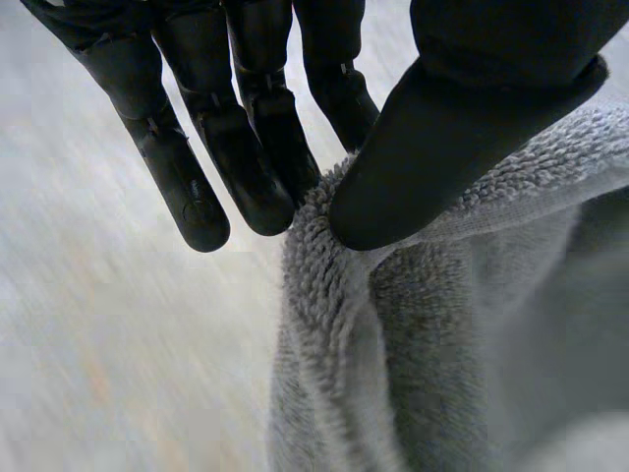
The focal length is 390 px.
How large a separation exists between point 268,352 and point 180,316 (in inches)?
5.62

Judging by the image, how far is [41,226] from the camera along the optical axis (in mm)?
619

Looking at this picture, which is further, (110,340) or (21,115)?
(21,115)

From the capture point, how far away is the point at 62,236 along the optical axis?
615 millimetres

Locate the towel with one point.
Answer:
(413, 344)

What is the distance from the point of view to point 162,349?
0.545 m

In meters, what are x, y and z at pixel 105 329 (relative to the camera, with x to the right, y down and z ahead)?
(-0.302, 0.130, 0.551)

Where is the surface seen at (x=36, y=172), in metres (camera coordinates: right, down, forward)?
(-0.483, -0.116, 0.662)

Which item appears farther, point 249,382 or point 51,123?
point 51,123

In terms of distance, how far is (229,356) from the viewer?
0.549 metres

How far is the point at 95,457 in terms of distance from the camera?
1.550ft

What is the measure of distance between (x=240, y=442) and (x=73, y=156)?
0.561 metres

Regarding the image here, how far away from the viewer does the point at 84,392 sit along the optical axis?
1.666 ft

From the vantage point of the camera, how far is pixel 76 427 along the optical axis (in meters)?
0.487

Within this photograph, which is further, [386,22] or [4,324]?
[386,22]

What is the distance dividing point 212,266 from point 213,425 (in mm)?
230

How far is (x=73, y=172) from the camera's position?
0.668 m

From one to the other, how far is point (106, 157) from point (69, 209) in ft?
0.381
